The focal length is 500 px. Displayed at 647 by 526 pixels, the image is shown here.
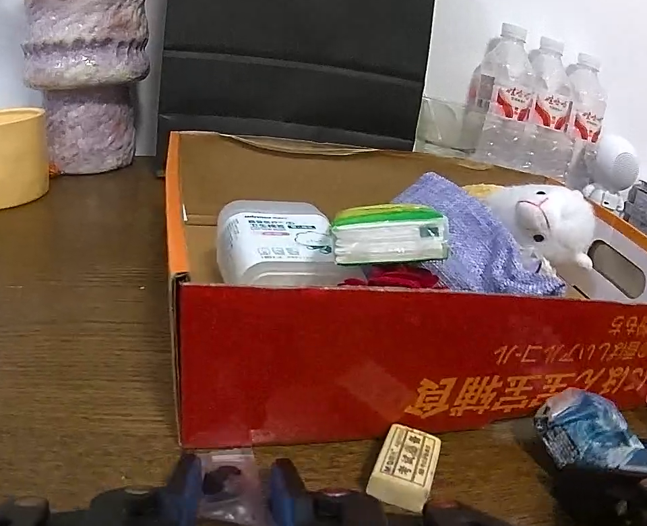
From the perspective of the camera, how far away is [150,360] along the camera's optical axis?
8.65 inches

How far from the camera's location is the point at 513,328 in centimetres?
18.1

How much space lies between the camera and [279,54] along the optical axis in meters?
0.460

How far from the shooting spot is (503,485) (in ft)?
0.602

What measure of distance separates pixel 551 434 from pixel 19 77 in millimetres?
635

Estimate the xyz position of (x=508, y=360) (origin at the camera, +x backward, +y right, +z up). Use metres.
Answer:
(-0.191, 0.075, -0.036)

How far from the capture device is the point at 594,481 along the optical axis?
163 mm

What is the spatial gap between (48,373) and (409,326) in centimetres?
15.7

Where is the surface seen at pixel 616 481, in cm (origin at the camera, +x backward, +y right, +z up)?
(-15.7, 11.7, -7.6)

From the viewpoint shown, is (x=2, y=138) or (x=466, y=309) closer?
(x=466, y=309)

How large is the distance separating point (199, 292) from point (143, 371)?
0.092 m

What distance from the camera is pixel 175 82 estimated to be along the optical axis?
449mm

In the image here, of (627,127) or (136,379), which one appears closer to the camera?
(136,379)

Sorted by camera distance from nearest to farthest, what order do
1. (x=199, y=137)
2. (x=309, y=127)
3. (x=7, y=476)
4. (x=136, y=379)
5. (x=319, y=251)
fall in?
(x=7, y=476), (x=136, y=379), (x=319, y=251), (x=199, y=137), (x=309, y=127)

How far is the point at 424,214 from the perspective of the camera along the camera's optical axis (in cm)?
21.4

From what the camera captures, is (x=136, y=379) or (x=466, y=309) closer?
(x=466, y=309)

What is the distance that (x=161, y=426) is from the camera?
182 millimetres

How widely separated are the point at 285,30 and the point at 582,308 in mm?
382

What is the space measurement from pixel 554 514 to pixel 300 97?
1.374 ft

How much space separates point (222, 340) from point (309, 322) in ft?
0.091

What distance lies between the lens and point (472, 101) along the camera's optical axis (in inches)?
24.25

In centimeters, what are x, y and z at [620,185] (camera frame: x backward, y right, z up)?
(-63.8, 43.5, 12.8)

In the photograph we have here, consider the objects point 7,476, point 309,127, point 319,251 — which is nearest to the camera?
point 7,476
